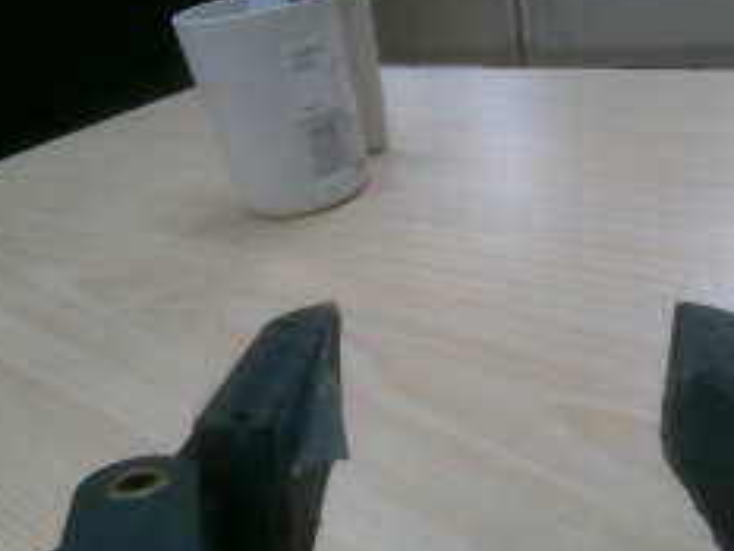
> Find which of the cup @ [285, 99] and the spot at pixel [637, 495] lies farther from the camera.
The cup @ [285, 99].
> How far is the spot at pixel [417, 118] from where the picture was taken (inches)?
18.2 inches.
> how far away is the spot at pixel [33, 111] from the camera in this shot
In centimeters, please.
84.2 centimeters.
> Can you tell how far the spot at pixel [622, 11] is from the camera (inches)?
60.8 inches.
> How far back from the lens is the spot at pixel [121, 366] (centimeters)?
26.4 centimeters.
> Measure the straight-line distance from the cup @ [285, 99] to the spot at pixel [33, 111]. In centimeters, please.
63.5 centimeters.
